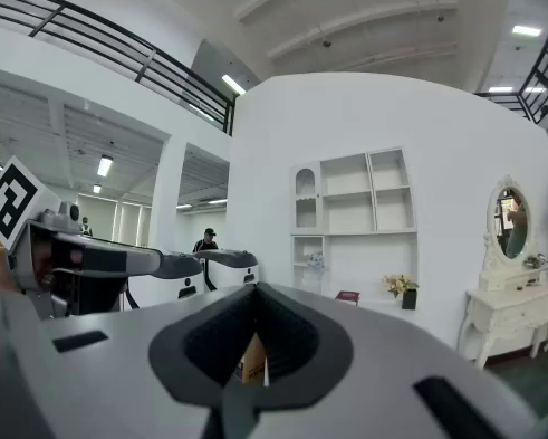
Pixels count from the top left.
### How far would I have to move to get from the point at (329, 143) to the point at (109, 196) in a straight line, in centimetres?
About 736.3 centimetres

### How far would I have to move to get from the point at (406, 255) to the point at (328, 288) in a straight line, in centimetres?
About 74.3 centimetres

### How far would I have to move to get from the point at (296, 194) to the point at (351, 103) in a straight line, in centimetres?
About 123.0 centimetres

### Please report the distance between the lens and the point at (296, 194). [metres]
About 1.553 metres

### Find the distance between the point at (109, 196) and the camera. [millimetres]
About 4594 millimetres

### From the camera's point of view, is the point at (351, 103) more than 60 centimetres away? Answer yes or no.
Yes

